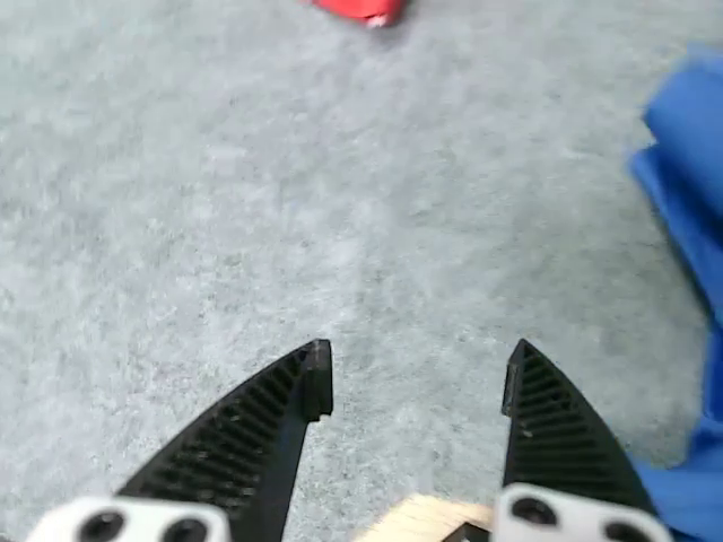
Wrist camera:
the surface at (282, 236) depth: 234 millimetres.
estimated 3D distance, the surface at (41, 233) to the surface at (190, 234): 80 millimetres.
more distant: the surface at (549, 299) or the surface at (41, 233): The surface at (41, 233).
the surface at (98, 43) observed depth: 250 millimetres.
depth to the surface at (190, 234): 243 millimetres.
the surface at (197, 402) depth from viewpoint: 244 millimetres.
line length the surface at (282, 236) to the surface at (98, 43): 132 millimetres.
